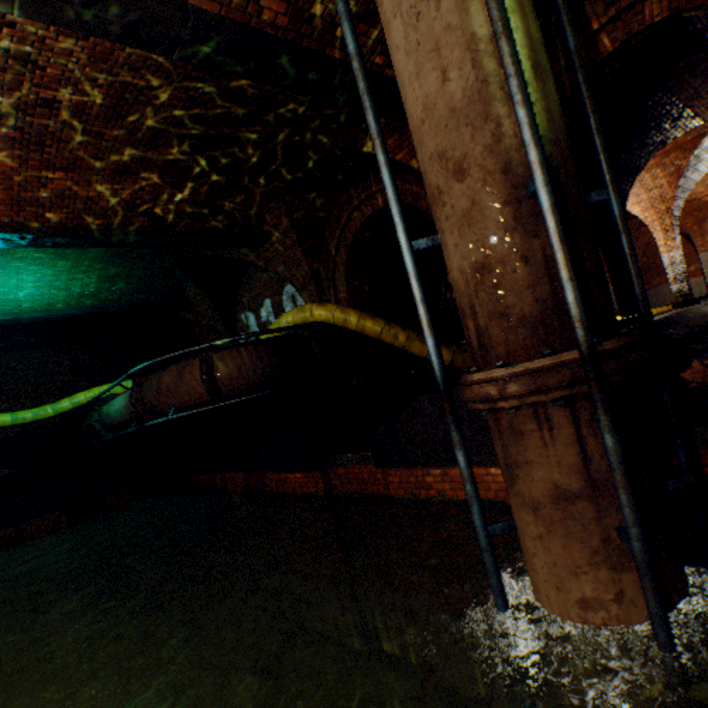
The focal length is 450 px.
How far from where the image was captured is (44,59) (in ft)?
16.1

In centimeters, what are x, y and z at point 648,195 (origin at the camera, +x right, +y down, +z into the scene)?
(918, -491, 1358)

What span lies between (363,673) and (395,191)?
8.43m

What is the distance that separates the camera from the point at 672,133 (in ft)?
34.2

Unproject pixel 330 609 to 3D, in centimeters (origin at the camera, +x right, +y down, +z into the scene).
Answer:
(-44, 519, 897)

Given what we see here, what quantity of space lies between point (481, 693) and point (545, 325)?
20.2ft

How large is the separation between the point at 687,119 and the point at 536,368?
11472mm

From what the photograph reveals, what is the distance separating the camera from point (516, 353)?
2.80 meters

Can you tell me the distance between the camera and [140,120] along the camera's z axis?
6327mm

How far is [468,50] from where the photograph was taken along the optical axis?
2.83 m

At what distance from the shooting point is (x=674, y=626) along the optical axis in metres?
2.58

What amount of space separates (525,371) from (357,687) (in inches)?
309

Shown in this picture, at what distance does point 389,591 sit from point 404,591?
0.39 meters

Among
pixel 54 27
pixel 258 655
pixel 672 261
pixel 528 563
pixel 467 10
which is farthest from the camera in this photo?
pixel 672 261

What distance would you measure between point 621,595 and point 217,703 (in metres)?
9.96

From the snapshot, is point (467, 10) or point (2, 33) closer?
point (467, 10)

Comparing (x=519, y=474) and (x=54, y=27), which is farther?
(x=54, y=27)

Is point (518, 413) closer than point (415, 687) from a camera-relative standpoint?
Yes

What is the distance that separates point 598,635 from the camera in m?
2.66

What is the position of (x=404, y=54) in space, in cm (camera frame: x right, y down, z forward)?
(36, -203, 315)

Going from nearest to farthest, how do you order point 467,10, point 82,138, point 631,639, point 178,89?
1. point 631,639
2. point 467,10
3. point 178,89
4. point 82,138

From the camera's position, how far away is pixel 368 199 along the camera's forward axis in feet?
31.2

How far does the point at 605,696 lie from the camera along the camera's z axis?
2.67 metres
